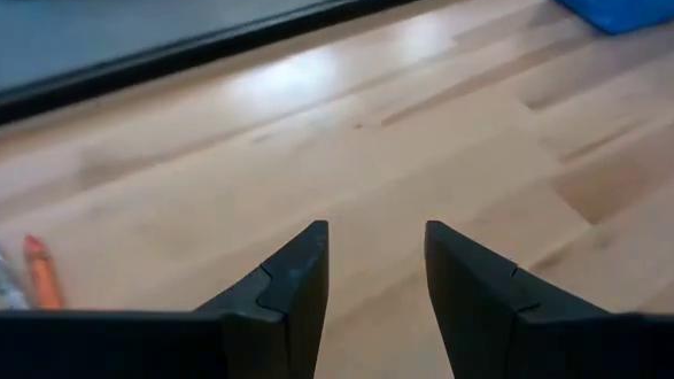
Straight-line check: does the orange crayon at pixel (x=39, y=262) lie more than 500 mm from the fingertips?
no
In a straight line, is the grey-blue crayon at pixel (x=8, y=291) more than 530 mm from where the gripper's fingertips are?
no
